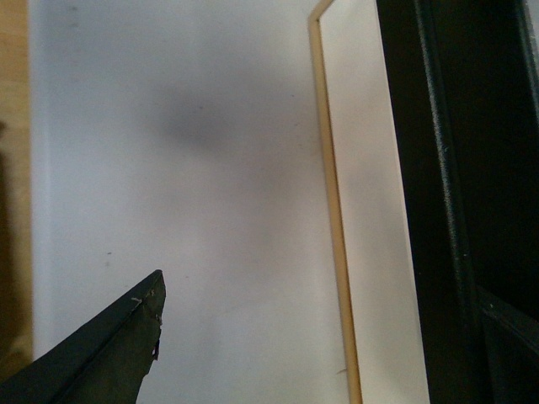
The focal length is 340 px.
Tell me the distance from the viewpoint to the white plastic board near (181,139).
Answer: 219 millimeters
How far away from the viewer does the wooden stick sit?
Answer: 268 millimeters
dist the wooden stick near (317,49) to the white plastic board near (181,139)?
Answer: 135 millimeters
